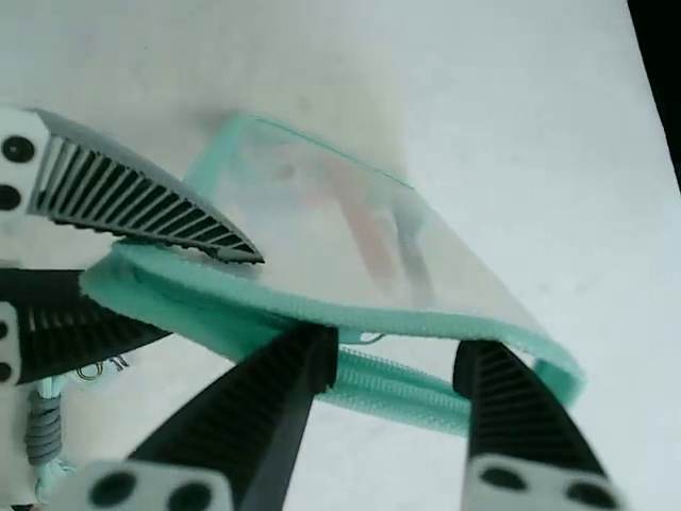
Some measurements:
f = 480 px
Prompt: From the camera, how far is pixel (184, 494)? Tell me briefly.
Response: 2.8 inches from the camera.

Prompt: From the camera, how far is the pouch seen at (310, 181)? Tell me briefly.
Response: 8.7 inches from the camera.

Prompt: From the camera, how far is pixel (143, 76)? Tell me briefly.
Response: 9.0 inches from the camera.

Prompt: From the camera, how far is pixel (185, 365)? Tell me briefly.
Response: 10.4 inches from the camera.

Prompt: From the camera, how far is pixel (401, 124)? Tell me briefly.
Response: 10.3 inches from the camera.

Prompt: From the camera, how far is pixel (208, 108)? Tell me briefly.
Response: 9.4 inches from the camera.

Prompt: which is deeper pixel (626, 199) or pixel (284, 101)
Tell me briefly.
Response: The more distant is pixel (626, 199).

